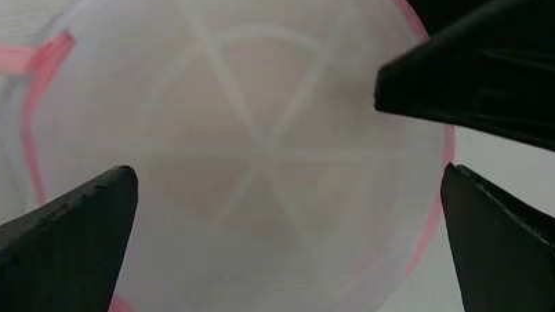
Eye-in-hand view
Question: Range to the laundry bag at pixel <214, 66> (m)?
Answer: 0.201

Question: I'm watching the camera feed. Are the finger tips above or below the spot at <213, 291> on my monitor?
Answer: above

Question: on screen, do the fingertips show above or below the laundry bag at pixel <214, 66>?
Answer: below

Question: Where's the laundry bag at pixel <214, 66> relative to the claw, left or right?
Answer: left

